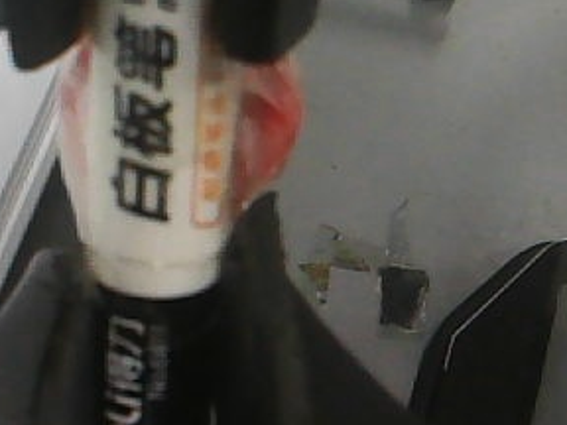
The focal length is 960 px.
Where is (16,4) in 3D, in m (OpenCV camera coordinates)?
(-0.023, -0.018, 0.081)

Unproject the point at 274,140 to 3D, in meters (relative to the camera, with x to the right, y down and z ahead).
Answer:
(-0.001, -0.007, 0.101)

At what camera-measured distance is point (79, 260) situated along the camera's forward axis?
107 millimetres

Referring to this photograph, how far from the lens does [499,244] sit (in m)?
1.113

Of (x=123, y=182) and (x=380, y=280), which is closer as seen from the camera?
(x=123, y=182)

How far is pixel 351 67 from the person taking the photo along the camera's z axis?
47.35 inches

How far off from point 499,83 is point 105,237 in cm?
113.2

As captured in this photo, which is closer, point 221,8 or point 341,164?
point 221,8

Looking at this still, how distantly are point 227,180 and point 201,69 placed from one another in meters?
0.014

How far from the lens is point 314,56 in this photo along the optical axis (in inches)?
47.69

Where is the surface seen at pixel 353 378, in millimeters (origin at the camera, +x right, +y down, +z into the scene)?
(6, 15, 90)

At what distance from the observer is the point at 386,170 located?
115.2 cm

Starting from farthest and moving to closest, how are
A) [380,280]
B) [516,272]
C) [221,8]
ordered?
[380,280] > [516,272] > [221,8]

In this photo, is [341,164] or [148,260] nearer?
[148,260]

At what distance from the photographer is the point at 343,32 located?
48.09 inches

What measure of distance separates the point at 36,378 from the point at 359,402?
0.090 ft

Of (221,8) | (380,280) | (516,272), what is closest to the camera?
(221,8)

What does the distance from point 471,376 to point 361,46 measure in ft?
1.479

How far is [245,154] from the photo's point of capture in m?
0.099

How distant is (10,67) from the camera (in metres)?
0.385

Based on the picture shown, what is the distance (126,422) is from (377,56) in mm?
1130

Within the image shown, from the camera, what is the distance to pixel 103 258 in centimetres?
9.9
